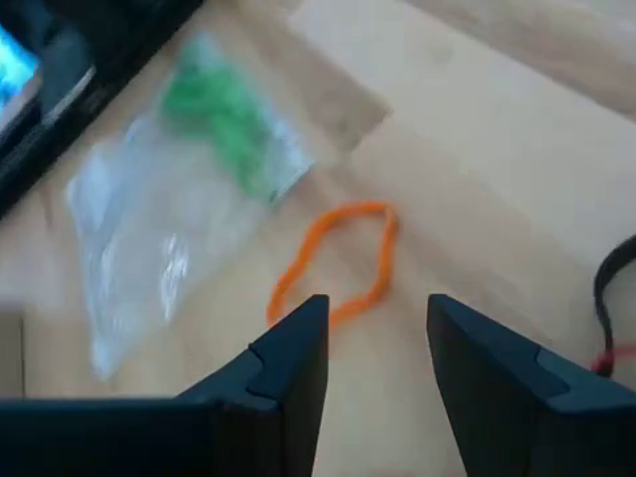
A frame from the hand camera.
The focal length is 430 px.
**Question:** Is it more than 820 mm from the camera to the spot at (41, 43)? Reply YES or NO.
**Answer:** NO.

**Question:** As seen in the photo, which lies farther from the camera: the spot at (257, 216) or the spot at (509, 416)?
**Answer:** The spot at (257, 216), it's more distant.

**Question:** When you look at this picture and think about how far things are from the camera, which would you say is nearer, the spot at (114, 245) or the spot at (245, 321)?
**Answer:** The closer one is the spot at (245, 321).

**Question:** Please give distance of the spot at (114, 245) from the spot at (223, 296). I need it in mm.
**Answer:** roughly 102 mm

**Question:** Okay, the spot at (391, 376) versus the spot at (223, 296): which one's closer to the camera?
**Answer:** The spot at (391, 376).

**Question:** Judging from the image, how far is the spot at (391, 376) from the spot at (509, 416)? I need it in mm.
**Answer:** roughly 85 mm

